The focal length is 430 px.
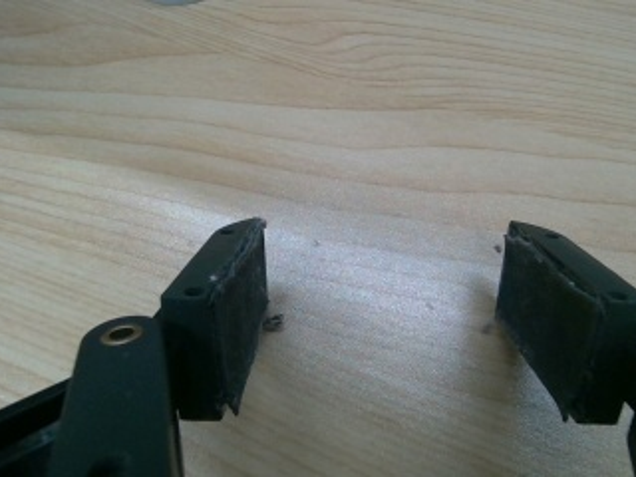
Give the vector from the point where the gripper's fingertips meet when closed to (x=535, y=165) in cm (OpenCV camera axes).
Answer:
(4.8, -2.8, 1.3)

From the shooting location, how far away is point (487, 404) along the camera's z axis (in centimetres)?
9.4

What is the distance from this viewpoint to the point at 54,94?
0.148 metres

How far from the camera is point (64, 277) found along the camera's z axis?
0.378 ft

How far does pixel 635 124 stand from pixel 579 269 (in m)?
0.094

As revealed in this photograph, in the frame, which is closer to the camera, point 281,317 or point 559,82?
point 281,317

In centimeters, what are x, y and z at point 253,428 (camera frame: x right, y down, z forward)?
(-1.4, 4.1, 9.5)

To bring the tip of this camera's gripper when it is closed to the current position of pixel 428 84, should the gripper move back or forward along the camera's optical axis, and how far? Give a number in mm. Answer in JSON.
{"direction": "forward", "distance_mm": 31}

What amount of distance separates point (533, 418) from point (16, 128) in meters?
0.168

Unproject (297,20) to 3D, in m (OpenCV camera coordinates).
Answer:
(-0.008, -0.082, 0.162)

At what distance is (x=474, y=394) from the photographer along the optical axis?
96 millimetres

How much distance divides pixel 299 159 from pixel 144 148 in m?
0.048

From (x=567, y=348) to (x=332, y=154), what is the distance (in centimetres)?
8.4

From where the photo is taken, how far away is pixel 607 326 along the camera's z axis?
0.202ft

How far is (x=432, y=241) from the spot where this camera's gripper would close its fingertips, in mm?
15

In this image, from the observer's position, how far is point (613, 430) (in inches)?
3.52

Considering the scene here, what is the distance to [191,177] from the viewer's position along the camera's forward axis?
0.129m

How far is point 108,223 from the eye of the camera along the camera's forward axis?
123mm

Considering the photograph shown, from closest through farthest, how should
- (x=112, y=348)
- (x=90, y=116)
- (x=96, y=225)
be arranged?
1. (x=112, y=348)
2. (x=96, y=225)
3. (x=90, y=116)

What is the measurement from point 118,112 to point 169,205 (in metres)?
0.043

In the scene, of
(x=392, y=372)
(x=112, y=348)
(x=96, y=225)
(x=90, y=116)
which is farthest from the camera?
(x=90, y=116)

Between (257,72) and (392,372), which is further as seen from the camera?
(257,72)

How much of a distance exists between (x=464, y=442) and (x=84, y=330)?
0.302ft

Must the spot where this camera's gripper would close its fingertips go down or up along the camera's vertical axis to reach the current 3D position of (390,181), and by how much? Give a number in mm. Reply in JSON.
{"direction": "up", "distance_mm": 23}

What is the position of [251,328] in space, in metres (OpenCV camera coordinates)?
(-0.012, 0.017, 0.083)

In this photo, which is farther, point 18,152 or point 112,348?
point 18,152

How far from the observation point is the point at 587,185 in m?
0.121
